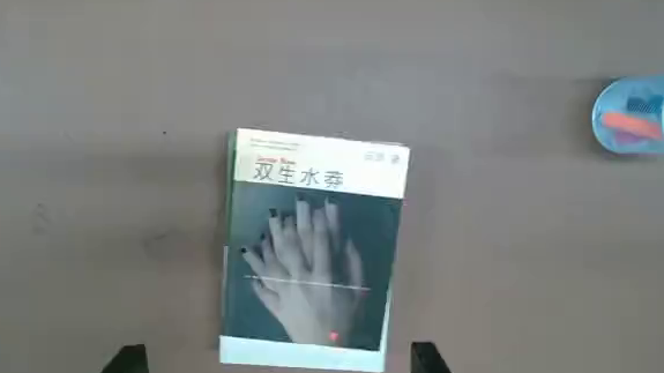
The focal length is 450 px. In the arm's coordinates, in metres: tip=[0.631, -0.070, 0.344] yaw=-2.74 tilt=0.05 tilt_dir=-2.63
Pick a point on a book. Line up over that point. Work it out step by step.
Book: at (314, 203)
Spot straight below the gripper: (285, 212)
Error right in the image ≈ 0.028 m
Error up in the image ≈ 0.010 m
Image right, in the arm's axes = (cos(yaw), sin(yaw)) = (cos(-2.74), sin(-2.74)) = (-0.920, -0.391)
Image up, in the arm's axes = (-sin(yaw), cos(yaw)) = (0.391, -0.920)
Move = error right × image right + error up × image up = 0.028 × (-0.920, -0.391) + 0.010 × (0.391, -0.920) = (-0.022, -0.020) m
New position = tip + move = (0.631, -0.070) + (-0.022, -0.020) = (0.609, -0.090) m
Distance to move = √((-0.022)² + (-0.020)²) = 0.030 m
Lined up before moving (within 0.02 m)? 0.030 ≥ 0.02, so no
